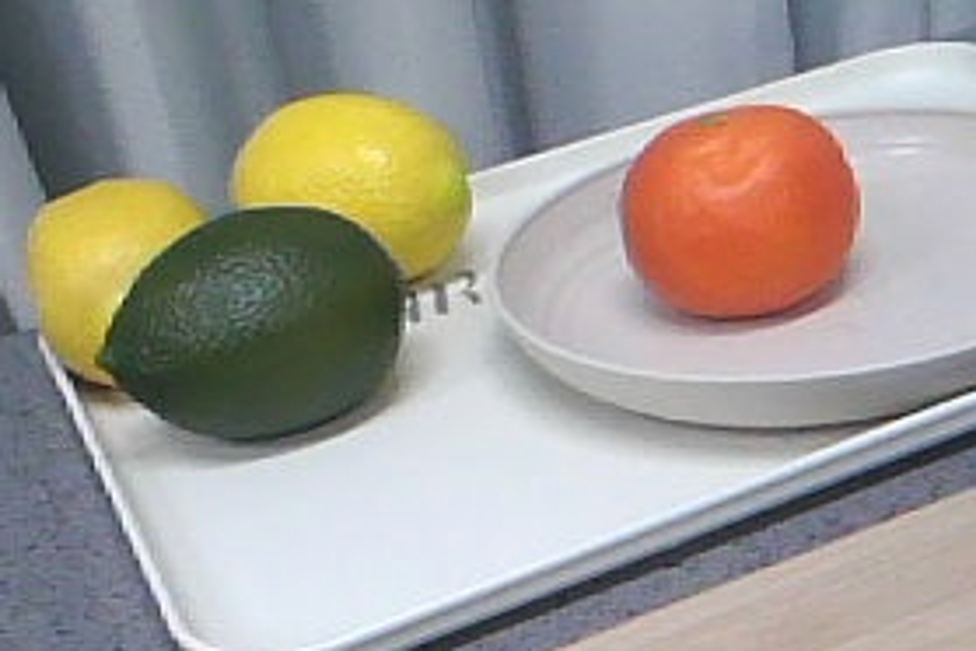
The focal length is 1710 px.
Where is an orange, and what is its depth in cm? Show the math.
Location: (743, 201)
Edge pixels: (620, 211), (858, 211)
Size in pixels = 858 - 620 = 238 px
True size ≈ 7.0 cm
Depth = focal length · true size / size in pixels = 1710 · 7.0 / 238 = 50.3 cm
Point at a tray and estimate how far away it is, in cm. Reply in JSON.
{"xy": [316, 554], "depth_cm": 44.6}
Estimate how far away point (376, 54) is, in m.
0.651
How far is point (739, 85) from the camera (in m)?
0.714
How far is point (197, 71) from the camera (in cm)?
64.4
